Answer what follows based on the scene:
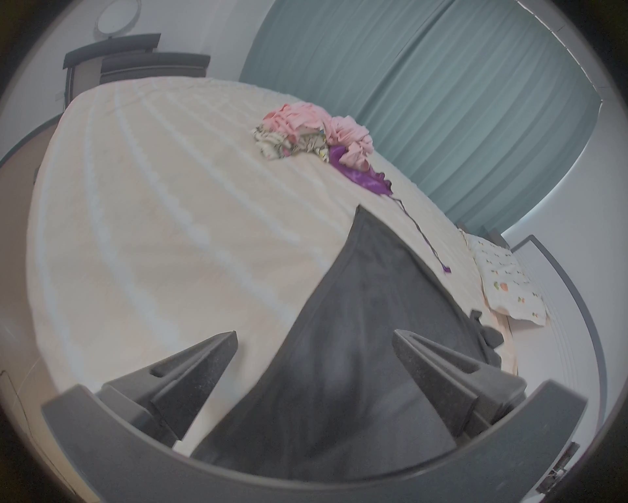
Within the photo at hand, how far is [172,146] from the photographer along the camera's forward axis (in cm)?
18.7

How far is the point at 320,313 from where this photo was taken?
0.154m

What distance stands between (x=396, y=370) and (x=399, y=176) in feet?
3.118

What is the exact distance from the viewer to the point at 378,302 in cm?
19.3

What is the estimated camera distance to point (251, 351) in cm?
11.3

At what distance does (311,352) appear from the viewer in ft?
0.420

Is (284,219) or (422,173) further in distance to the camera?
(422,173)

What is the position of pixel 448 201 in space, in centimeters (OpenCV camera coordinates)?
(115.6, -42.6, 118.6)

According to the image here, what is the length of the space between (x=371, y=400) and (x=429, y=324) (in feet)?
0.545

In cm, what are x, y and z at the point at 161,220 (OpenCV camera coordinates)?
(-14.7, -3.0, 12.8)

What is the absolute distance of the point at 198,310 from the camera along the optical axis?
0.360 feet

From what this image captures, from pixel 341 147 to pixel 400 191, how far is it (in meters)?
0.348

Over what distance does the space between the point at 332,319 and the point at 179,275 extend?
0.140m

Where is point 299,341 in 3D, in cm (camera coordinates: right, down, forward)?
(-1.2, 7.4, 13.1)

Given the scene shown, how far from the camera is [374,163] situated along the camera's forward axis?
696 mm

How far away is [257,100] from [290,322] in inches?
31.63

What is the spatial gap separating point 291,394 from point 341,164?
0.459m

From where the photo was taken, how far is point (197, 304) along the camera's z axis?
0.111 m

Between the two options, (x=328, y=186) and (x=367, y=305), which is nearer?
(x=367, y=305)

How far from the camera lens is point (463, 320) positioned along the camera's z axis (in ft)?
0.948

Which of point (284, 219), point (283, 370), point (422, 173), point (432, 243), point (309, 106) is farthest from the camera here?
point (422, 173)

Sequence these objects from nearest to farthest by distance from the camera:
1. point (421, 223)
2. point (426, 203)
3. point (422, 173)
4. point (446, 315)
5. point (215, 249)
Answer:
point (215, 249) < point (446, 315) < point (421, 223) < point (426, 203) < point (422, 173)

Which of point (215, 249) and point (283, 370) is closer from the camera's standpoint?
point (283, 370)
